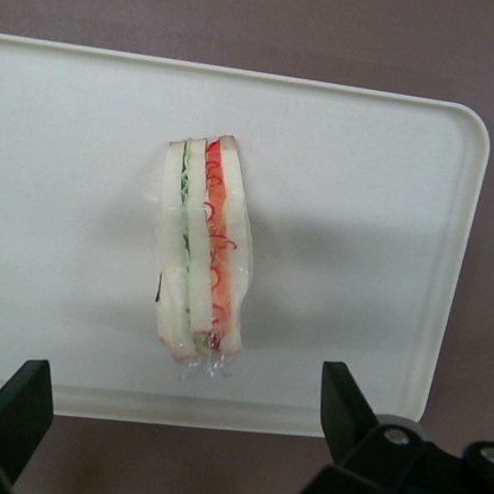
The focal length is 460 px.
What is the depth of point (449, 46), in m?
0.313
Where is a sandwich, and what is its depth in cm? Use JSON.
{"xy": [205, 258], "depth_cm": 25.7}
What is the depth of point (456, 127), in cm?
32.3
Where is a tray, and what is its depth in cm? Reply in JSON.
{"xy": [33, 167], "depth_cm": 31.4}
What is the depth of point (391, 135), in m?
0.322
